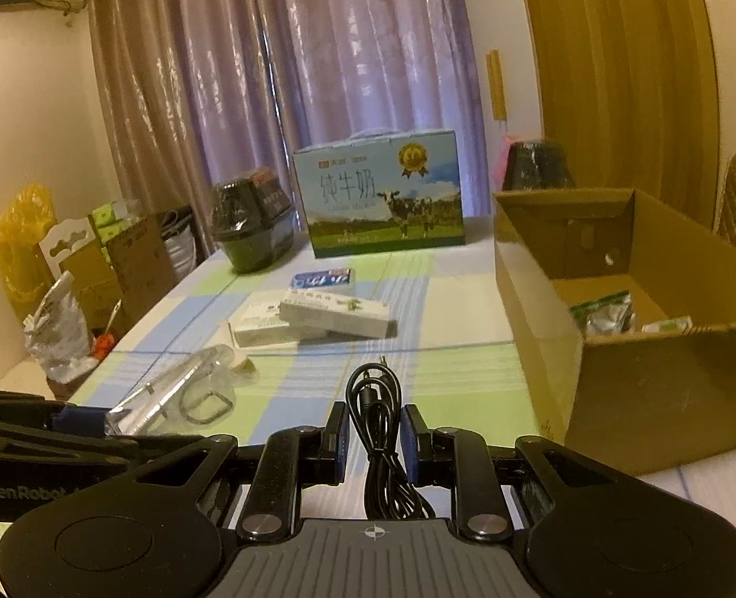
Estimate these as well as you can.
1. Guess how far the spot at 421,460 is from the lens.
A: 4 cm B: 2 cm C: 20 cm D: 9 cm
D
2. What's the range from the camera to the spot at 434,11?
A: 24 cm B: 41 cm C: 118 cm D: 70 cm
C
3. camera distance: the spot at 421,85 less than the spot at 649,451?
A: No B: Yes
A
